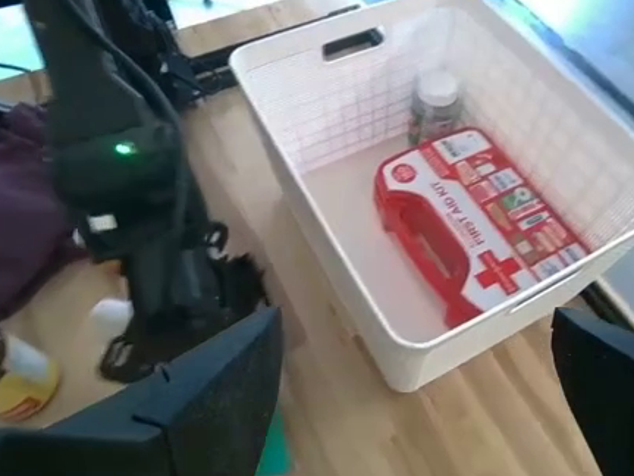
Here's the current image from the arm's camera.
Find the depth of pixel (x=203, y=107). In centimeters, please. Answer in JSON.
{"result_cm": 79.1}
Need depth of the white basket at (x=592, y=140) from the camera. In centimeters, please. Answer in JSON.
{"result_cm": 45.2}
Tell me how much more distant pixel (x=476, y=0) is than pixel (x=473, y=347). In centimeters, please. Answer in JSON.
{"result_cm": 8.5}
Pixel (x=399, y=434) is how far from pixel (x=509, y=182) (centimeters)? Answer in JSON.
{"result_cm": 31.5}
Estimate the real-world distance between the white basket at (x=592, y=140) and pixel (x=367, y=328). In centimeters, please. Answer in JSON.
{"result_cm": 29.6}
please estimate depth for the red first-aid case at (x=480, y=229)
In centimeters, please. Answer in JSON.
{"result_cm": 51.9}
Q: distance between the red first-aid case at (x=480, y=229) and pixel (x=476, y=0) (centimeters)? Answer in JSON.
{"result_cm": 27.0}
